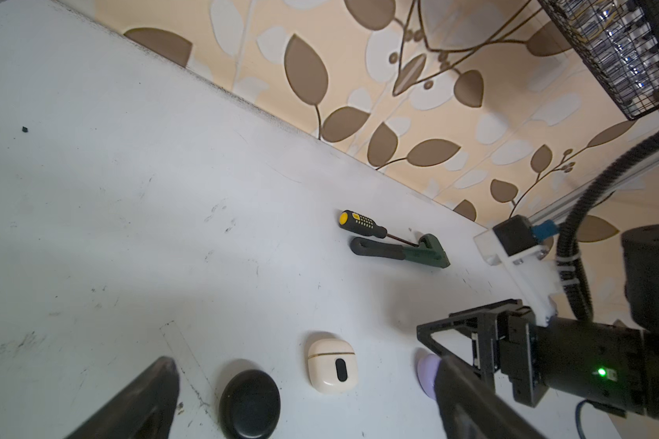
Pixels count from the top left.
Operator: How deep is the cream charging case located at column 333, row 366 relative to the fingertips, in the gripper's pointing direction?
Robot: 10.5cm forward.
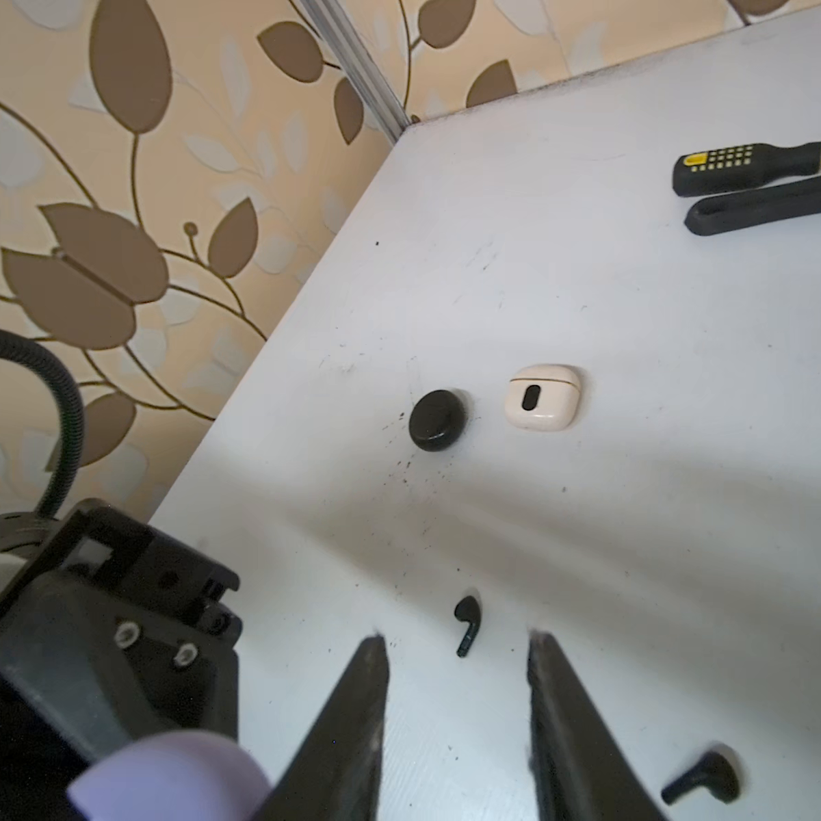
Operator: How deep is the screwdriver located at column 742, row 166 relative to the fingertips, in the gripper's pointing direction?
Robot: 29.1cm forward.
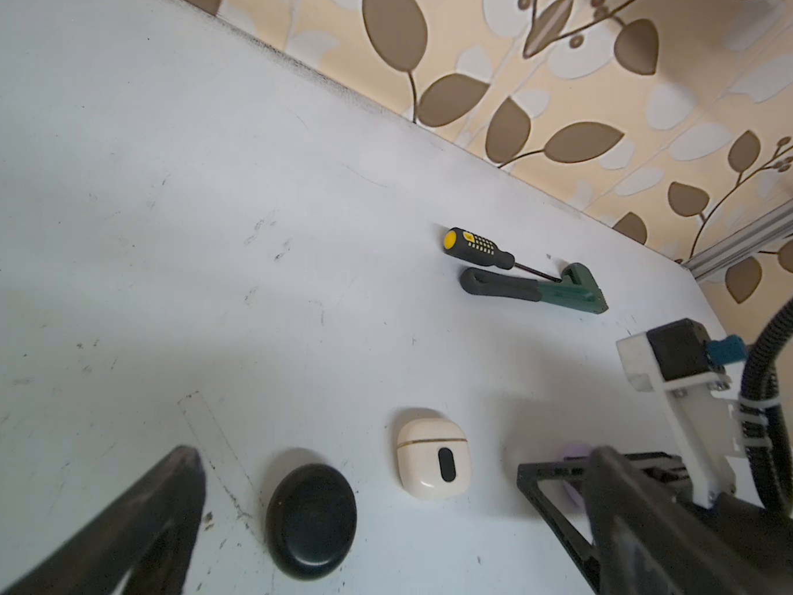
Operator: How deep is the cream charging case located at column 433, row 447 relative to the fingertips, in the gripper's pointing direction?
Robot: 11.1cm forward.
